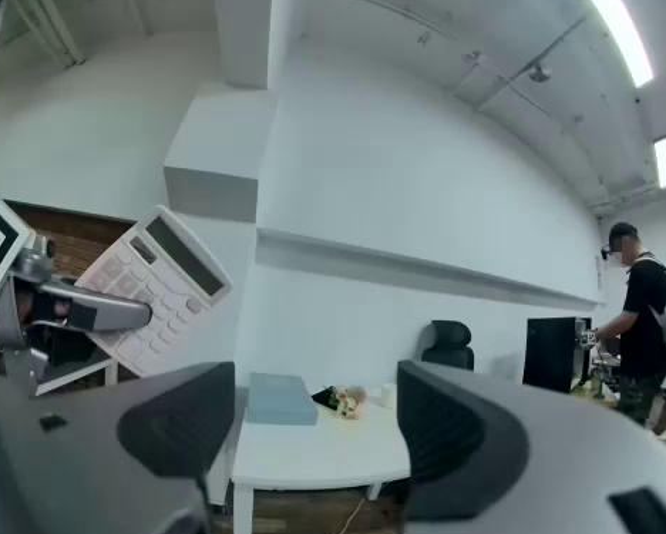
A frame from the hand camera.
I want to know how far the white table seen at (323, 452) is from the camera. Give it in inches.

The white table seen at (323, 452) sits about 20.6 inches away.

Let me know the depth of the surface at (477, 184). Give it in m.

The depth is 1.409 metres.

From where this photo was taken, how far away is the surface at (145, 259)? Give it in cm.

Around 16.3 centimetres.

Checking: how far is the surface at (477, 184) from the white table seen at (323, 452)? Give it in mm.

I'd say 1824 millimetres.

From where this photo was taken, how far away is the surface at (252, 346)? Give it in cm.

Approximately 98.6 centimetres.

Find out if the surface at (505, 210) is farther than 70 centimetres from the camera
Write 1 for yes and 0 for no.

1

